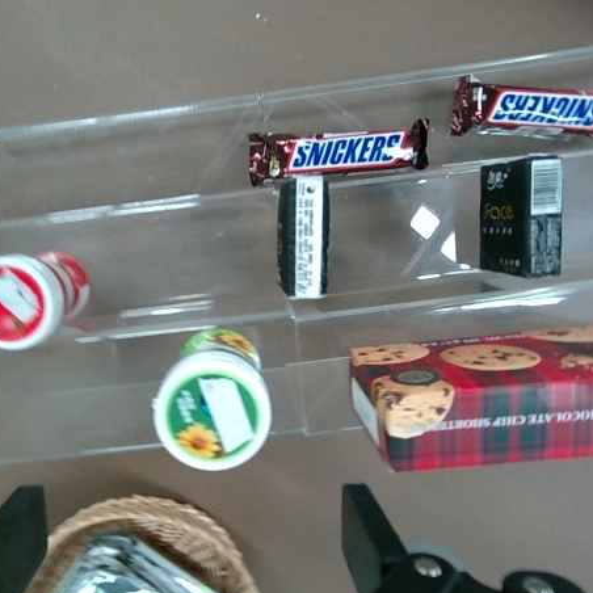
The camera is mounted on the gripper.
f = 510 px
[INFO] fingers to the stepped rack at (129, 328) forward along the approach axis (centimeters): 17.4
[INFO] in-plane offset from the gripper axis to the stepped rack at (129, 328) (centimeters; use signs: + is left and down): [5.4, -2.3]
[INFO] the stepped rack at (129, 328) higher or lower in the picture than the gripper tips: higher
